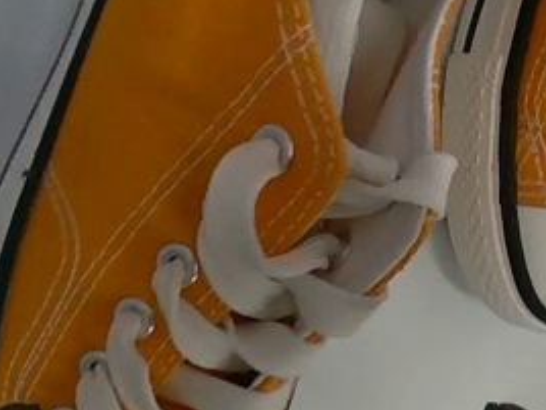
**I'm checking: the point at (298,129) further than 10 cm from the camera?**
Yep.

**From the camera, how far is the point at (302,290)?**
16 cm.

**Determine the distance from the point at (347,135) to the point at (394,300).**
10 cm.

